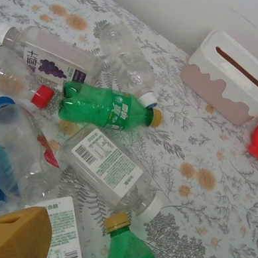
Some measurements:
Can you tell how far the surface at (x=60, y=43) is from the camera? 0.397 m
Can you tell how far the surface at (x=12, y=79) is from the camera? 0.366 m
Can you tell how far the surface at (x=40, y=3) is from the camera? 0.506 m
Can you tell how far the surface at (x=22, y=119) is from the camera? 0.311 m
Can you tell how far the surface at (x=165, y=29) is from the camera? 0.642 m
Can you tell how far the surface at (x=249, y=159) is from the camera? 0.525 m
